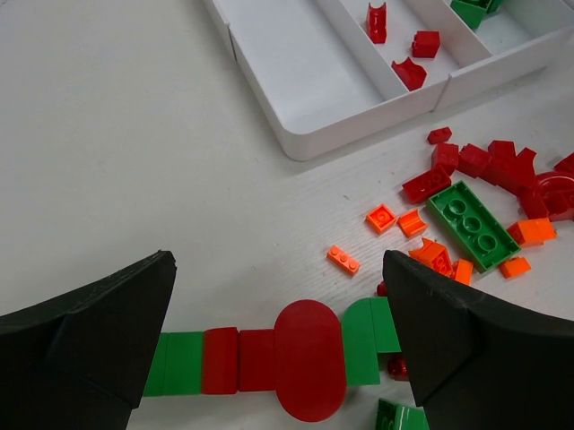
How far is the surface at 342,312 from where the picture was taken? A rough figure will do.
Roughly 24 cm
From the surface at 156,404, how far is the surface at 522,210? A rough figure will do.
Roughly 29 cm
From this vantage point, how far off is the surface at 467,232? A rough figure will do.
Roughly 25 cm
